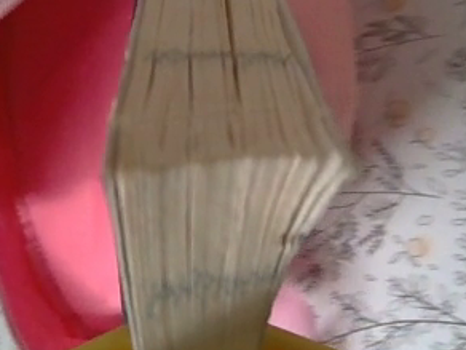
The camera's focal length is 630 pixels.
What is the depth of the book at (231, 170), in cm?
5.4
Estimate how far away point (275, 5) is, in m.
0.067
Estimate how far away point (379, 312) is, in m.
0.302
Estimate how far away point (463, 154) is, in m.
0.290
